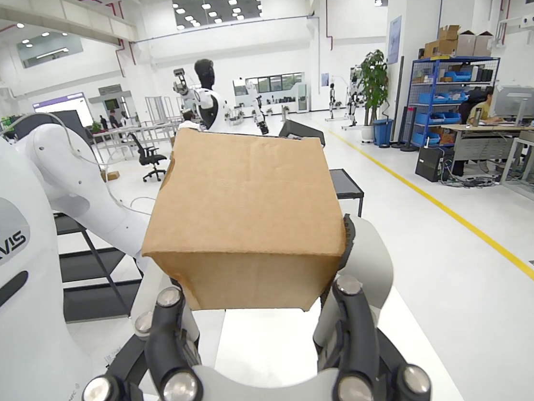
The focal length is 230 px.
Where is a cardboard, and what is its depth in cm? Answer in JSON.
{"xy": [246, 226], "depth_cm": 9.4}
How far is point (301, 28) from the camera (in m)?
5.691
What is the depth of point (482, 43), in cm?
330.6
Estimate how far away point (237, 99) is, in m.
5.885
